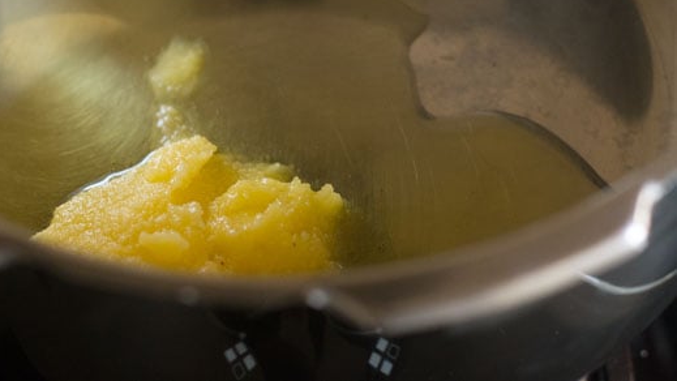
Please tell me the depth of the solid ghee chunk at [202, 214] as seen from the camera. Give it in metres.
about 0.326 metres
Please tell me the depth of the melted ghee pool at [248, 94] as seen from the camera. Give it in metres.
about 0.374 metres
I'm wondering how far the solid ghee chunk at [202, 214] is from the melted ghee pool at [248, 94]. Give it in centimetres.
about 5.4 centimetres
